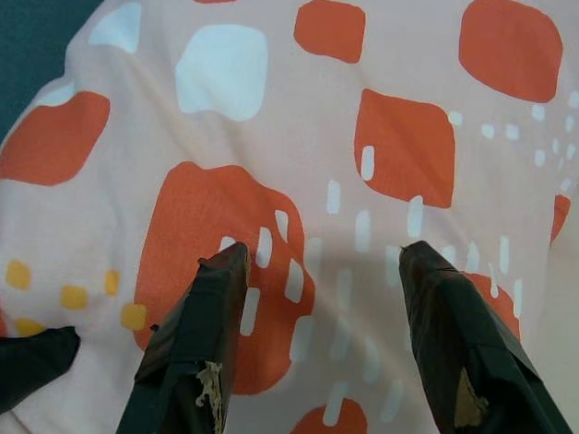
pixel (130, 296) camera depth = 11.9 cm
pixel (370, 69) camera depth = 15.1 cm
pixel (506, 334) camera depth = 7.1 cm
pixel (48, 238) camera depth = 11.8 cm
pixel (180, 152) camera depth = 13.0 cm
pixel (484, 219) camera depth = 15.8 cm
